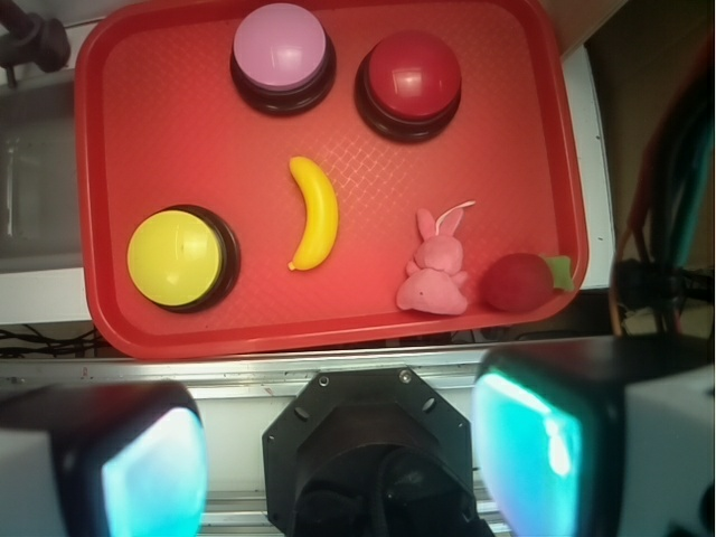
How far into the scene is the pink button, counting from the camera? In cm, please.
26.8cm.

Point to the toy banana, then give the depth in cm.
<314, 213>, 27.8cm

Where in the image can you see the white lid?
Not found.

